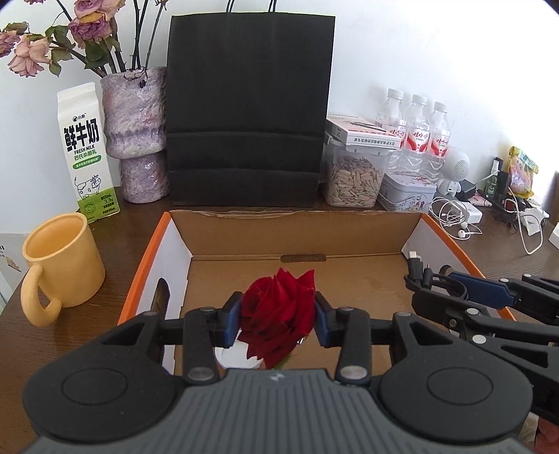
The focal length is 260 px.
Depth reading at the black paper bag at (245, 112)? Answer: 0.363 metres
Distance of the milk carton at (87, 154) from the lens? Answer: 0.315 metres
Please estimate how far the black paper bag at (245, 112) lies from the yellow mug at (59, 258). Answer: 0.319 metres
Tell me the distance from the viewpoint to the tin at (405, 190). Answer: 0.427 metres
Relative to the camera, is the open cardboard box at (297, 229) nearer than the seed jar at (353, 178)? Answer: yes
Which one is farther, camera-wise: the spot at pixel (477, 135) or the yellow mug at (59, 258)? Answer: the spot at pixel (477, 135)
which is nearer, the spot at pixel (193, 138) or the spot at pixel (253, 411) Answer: the spot at pixel (253, 411)
